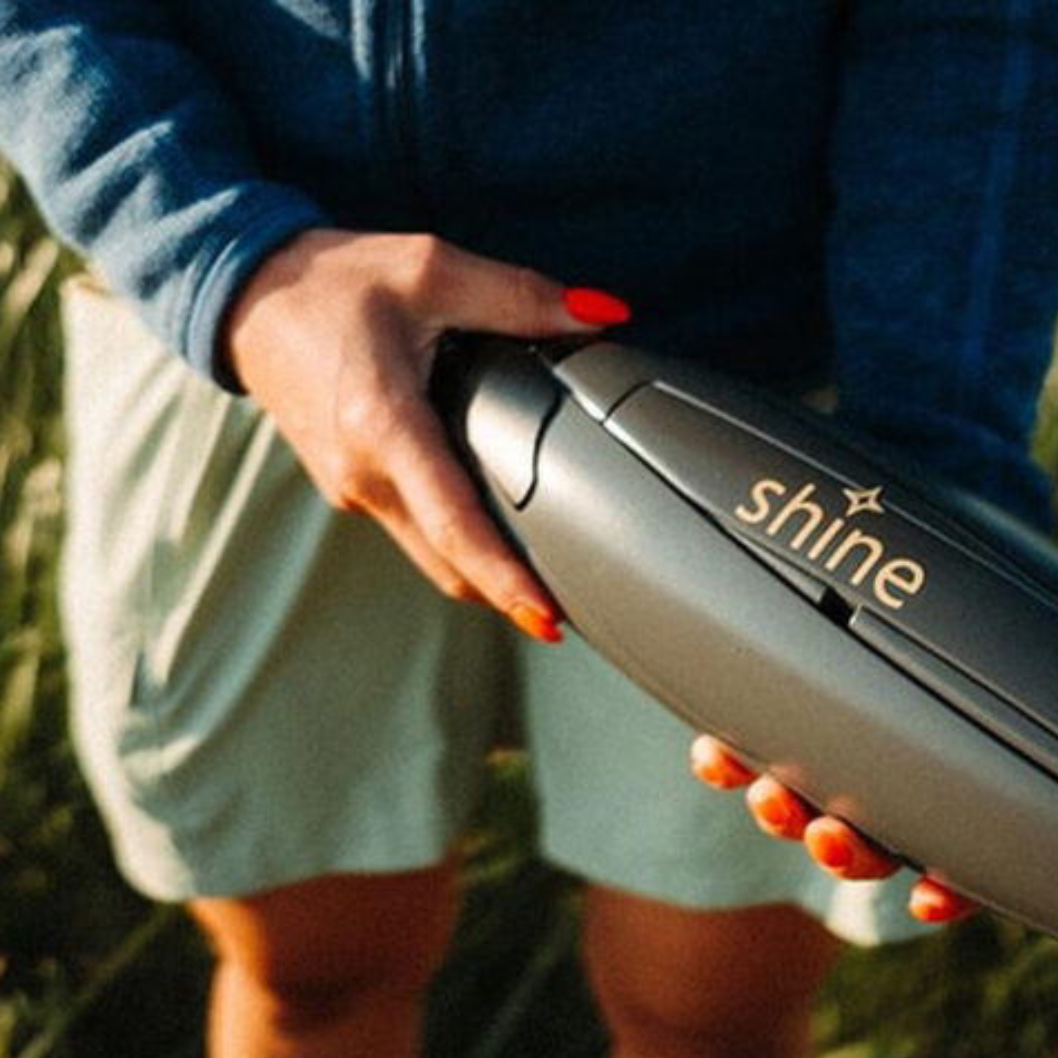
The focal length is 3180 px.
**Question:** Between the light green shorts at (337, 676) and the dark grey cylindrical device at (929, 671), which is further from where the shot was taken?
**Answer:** the light green shorts

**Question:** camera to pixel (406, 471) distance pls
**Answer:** 105.2 centimetres

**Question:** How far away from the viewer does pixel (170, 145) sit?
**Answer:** 108.0 centimetres

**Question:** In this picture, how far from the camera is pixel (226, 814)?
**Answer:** 124.2 centimetres

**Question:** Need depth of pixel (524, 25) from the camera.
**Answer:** 110.1 centimetres

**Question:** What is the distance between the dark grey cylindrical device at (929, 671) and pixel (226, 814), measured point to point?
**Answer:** 35.5 centimetres

